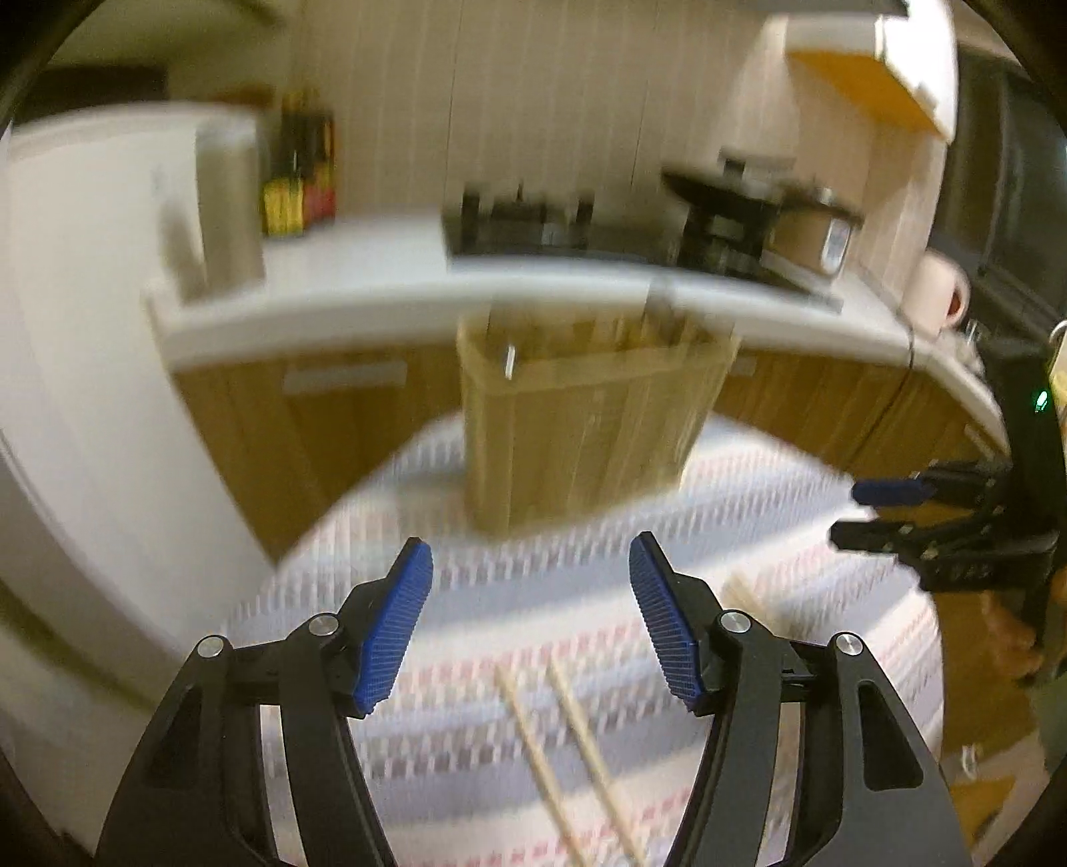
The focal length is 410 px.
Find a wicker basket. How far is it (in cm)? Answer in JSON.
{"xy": [587, 411], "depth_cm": 22.0}
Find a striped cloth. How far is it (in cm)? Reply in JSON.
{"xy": [450, 777], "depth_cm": 16.3}
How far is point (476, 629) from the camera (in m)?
0.23
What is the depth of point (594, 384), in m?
0.21
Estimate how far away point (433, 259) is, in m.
0.43
